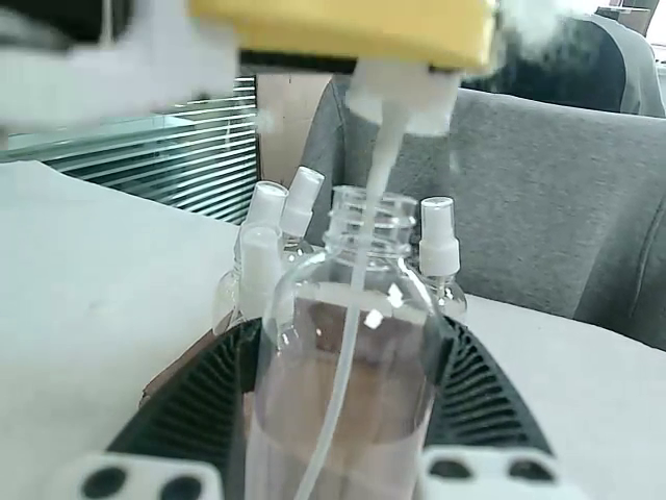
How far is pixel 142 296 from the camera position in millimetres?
417

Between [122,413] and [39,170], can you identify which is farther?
[39,170]

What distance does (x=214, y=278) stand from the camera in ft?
1.499

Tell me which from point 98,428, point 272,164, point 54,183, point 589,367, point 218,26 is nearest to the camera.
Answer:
point 218,26

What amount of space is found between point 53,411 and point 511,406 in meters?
0.300

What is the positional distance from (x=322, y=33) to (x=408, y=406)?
0.291 feet

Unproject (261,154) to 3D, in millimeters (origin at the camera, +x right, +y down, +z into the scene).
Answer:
(-228, -270, 1326)

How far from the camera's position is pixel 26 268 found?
0.439m

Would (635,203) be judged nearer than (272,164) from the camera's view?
Yes

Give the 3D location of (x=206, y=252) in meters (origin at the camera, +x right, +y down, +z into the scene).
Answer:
(-0.147, 0.002, 0.506)

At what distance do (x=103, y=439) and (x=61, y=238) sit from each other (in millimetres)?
300

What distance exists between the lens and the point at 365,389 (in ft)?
0.373

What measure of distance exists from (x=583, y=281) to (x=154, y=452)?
1.548ft

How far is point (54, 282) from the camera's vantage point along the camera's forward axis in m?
0.422

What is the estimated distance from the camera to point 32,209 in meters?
0.558

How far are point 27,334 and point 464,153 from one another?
41.4 cm

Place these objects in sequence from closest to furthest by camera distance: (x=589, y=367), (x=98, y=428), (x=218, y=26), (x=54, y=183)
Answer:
(x=218, y=26)
(x=98, y=428)
(x=589, y=367)
(x=54, y=183)

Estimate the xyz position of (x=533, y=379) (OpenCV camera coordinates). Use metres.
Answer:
(0.149, 0.101, 0.368)

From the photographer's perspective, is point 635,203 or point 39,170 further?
point 39,170

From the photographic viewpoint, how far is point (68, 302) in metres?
0.397

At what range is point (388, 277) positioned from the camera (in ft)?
0.374

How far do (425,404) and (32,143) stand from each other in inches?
38.36

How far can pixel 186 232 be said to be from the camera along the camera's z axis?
0.545 metres
